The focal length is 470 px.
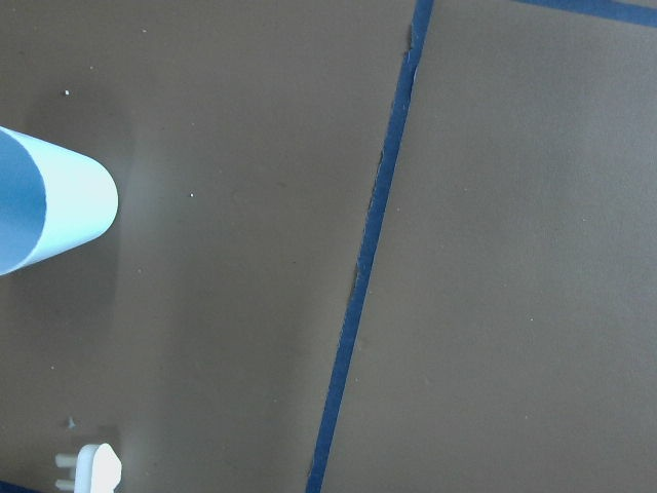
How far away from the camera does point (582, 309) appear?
0.29m

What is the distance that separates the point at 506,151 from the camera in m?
0.29

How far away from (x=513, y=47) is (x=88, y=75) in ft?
0.88

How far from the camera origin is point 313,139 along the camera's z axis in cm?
29.7

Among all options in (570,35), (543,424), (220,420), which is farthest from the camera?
(220,420)

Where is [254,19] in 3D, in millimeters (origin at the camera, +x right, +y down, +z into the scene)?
(-46, -140, 293)

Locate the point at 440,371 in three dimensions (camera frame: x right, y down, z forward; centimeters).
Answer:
(7.2, 8.1, 30.4)

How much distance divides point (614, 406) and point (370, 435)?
15.5 cm

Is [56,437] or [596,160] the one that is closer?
[596,160]

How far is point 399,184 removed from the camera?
0.968 ft

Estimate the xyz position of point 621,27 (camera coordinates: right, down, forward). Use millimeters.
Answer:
(170, -126, 273)

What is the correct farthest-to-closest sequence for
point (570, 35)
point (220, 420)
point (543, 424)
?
point (220, 420) > point (543, 424) > point (570, 35)

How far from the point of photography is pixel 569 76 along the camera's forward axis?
27.9 centimetres

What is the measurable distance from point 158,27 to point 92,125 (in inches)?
3.02

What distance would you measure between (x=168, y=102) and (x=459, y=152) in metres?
0.19

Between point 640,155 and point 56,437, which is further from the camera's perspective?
point 56,437

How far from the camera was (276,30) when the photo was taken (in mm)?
293

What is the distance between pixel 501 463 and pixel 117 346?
10.50 inches

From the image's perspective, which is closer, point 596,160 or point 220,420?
point 596,160

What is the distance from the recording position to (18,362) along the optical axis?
13.06 inches

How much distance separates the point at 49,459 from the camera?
0.34 meters

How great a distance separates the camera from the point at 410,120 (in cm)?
29.1

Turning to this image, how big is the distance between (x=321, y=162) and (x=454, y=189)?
0.08m
